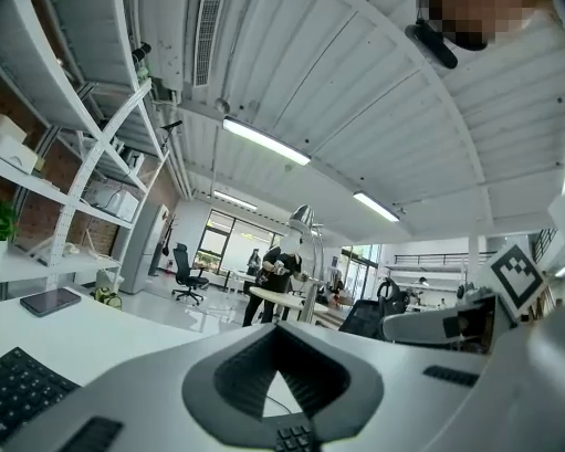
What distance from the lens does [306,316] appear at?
16.54 inches

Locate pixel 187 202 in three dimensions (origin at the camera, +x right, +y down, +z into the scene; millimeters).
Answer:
(-2707, -701, 4355)

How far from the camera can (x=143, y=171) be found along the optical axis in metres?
2.266

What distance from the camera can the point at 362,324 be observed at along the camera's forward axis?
1117 millimetres

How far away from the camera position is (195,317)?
216.4 centimetres

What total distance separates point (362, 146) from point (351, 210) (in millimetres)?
2104

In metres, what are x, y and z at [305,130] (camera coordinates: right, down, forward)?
(0.338, -1.374, 2.241)

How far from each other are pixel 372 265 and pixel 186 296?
489.2 centimetres

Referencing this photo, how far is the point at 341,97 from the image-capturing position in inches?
64.00

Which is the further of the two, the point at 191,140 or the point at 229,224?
the point at 229,224

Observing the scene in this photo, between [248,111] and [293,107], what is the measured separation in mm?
641

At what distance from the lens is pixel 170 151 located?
263.6 cm

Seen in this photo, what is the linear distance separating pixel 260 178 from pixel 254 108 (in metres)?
1.857

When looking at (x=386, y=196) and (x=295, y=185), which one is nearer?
(x=386, y=196)

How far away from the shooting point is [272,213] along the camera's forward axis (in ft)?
16.045

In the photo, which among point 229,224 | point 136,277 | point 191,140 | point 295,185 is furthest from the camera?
point 229,224

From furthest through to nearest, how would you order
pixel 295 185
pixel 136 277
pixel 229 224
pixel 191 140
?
pixel 229 224 > pixel 295 185 > pixel 191 140 > pixel 136 277

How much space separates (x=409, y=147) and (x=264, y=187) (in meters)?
3.134

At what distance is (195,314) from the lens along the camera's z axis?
2282 millimetres

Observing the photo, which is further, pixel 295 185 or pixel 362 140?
pixel 295 185

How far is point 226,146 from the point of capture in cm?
293.0

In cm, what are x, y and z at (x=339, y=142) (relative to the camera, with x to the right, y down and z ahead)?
(84.0, -123.8, 226.4)

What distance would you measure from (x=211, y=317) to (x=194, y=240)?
8.352 feet
